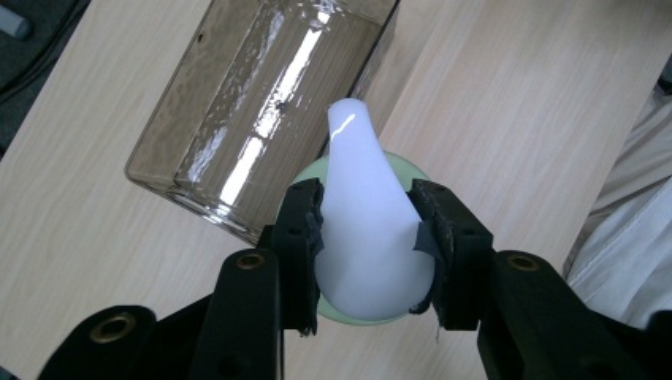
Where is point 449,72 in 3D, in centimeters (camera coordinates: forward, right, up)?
(36.3, 12.0, 12.5)

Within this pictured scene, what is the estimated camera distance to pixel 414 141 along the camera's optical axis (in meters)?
0.361

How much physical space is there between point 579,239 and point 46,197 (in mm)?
595

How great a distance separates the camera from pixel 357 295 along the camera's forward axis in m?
0.092

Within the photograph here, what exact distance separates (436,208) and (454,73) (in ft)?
1.036

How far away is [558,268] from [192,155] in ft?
1.309

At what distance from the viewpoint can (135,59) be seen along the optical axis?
394mm

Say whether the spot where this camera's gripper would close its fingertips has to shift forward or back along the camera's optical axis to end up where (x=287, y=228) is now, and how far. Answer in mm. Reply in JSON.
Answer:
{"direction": "back", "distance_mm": 34}

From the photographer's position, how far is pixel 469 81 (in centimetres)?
36.0

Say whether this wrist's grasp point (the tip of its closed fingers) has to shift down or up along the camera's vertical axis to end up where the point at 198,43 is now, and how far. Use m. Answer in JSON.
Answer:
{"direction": "up", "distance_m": 0.143}

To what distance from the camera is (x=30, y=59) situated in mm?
1087

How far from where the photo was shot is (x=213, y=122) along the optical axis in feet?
1.245

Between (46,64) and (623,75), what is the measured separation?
56.79 inches

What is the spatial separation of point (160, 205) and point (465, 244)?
37.7 centimetres

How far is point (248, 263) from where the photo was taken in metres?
0.073

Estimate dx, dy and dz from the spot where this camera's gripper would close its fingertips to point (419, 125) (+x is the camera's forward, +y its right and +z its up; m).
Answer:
(0.248, 0.078, 0.075)

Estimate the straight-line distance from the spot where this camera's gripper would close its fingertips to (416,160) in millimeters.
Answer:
259

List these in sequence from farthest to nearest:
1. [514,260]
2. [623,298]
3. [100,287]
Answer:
[100,287]
[623,298]
[514,260]

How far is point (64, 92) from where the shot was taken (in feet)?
1.309

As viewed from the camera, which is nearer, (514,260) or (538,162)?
(514,260)

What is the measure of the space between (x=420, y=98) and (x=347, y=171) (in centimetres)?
27.6

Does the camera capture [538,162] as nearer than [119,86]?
Yes

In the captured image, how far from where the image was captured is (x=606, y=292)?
34.5 centimetres

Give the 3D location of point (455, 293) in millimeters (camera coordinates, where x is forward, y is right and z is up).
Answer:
(79, 28, -24)

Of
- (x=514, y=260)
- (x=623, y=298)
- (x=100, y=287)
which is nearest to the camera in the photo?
(x=514, y=260)

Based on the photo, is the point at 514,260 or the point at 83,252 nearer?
the point at 514,260

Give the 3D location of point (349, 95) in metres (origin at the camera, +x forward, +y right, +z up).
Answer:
(0.292, 0.011, 0.080)
